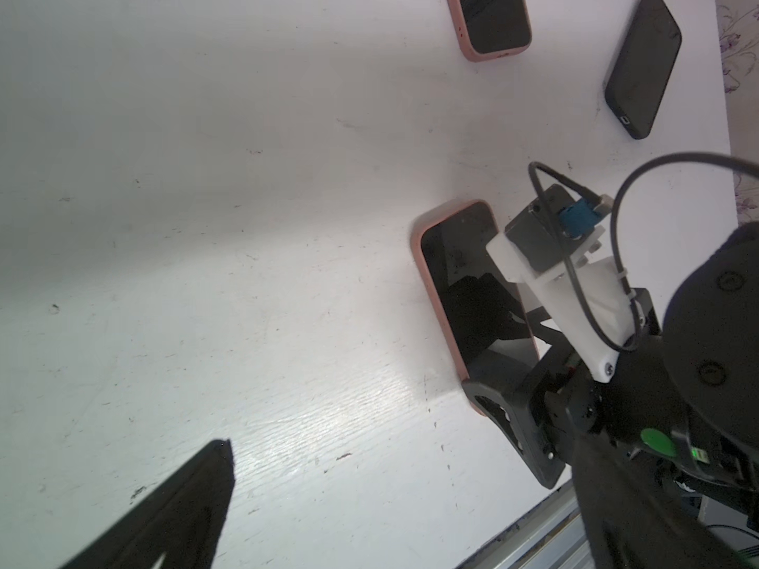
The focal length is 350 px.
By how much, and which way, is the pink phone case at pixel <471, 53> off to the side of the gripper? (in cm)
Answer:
Right by 5.0 centimeters
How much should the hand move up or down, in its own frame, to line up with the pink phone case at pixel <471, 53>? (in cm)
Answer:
Up by 9.7 centimeters
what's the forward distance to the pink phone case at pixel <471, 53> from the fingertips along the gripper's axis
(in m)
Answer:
0.251 meters
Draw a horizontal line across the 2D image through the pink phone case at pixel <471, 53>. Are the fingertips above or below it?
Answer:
Below
